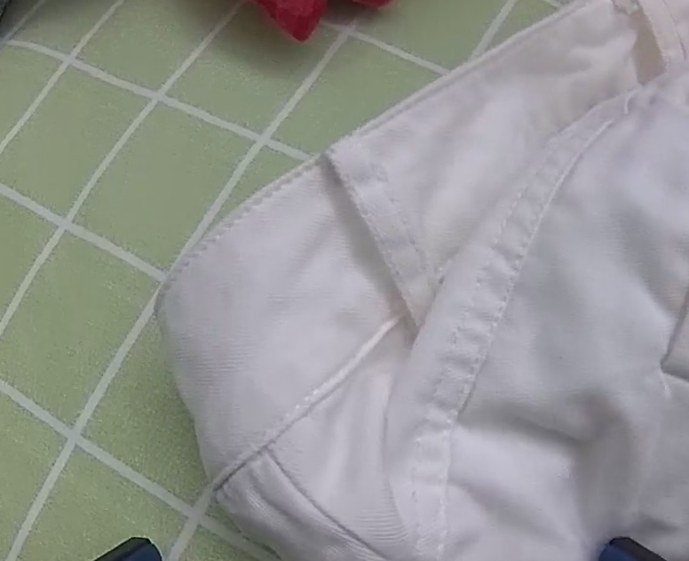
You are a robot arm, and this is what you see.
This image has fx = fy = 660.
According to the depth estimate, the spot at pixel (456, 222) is 0.145 m from the camera.
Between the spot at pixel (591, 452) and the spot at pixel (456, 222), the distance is 0.057 m.
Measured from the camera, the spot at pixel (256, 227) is 0.137 m away.
